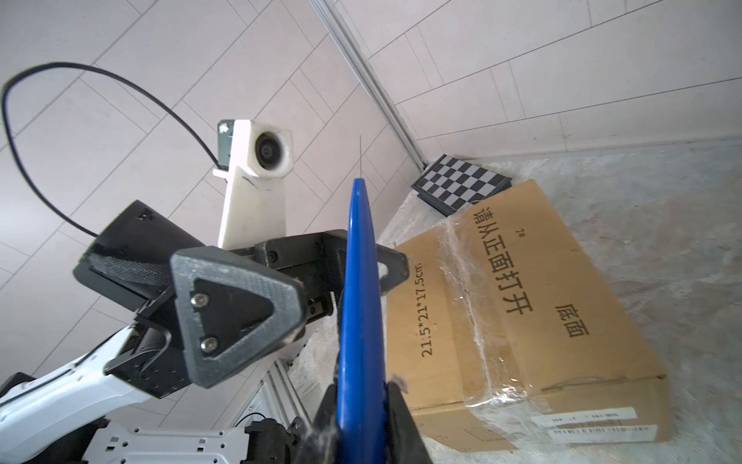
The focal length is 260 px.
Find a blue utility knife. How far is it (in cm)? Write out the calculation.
Pixel: (361, 282)
Edge pixels: (342, 321), (382, 321)
Size in pixels = 382 - 342 = 40 px
Real size: about 1.3 cm
Depth = focal length * real size / size in pixels = 260 * 1.3 / 40 = 8.4 cm
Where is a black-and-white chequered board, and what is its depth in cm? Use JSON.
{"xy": [461, 185], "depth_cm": 61.4}
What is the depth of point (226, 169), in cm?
17.8
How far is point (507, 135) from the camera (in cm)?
60.9
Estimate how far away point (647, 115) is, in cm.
42.2
